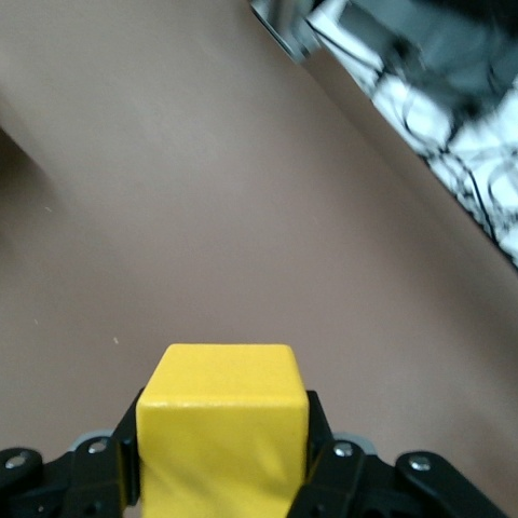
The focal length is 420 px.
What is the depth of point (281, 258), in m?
0.54
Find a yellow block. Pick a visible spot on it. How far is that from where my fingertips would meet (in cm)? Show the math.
Where the fingertips would meet: at (232, 412), depth ≈ 16.4 cm
Yellow block: at (221, 409), depth ≈ 11.8 cm
Forward = object depth − fingertip depth = 11.8 − 16.4 = -4.6 cm
Right of the fingertips ≈ 0.0 cm
Down from the fingertips ≈ -1.8 cm
Straight-line distance = √(forward² + right² + down²) = √((-4.6)² + 0.0² + (-1.8)²) = 4.9 cm
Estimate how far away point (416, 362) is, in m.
0.55
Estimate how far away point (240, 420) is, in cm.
11.8
